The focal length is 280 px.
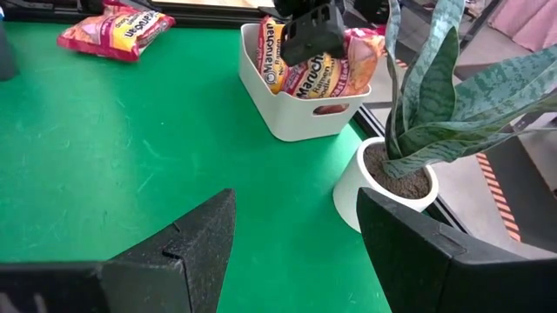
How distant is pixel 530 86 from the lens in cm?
20.2

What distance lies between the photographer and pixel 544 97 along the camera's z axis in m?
0.16

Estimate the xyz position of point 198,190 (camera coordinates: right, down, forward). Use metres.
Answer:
(-0.087, 0.038, 0.317)

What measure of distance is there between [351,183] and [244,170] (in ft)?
0.41

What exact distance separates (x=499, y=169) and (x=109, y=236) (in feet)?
7.52

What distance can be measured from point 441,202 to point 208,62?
0.42m

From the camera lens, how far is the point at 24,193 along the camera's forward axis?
0.27m

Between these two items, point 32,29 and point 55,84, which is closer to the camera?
point 55,84

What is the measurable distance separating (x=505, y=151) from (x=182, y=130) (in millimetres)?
2422

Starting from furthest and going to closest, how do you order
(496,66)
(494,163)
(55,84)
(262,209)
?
(494,163) > (55,84) > (262,209) > (496,66)

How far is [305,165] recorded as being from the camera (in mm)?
380

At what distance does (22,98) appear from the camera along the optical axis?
347 mm

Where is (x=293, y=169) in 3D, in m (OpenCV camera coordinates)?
(0.021, 0.016, 0.370)

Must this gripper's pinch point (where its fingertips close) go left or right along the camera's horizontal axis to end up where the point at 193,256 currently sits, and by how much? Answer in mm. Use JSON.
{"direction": "left", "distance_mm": 29}

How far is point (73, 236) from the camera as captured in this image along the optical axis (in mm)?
255

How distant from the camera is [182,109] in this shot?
0.40m

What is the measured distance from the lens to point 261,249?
287 millimetres

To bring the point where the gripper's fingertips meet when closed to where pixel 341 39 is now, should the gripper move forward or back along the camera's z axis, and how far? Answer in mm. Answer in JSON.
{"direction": "forward", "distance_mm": 118}

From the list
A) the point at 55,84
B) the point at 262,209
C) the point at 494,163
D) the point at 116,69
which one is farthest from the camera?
the point at 494,163

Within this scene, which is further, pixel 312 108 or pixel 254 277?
pixel 312 108

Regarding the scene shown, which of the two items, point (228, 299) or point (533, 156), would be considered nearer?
point (228, 299)

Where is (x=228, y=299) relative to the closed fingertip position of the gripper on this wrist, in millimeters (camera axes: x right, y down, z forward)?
(-53, 107, 140)

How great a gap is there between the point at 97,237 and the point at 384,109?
201.1cm

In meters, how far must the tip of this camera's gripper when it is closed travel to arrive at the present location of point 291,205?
0.23

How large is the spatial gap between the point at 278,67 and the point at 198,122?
0.467 feet

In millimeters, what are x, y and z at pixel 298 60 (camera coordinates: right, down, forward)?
(18, -83, 246)

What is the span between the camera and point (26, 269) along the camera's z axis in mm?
35
